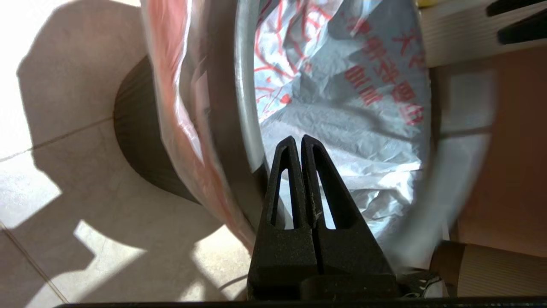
viewer distance to the surface at 169,102	11.7 cm
the surface at 86,267 depth beyond the surface at 331,39	6.1 cm
the black bin at pixel 136,140 camera range	28.5 cm
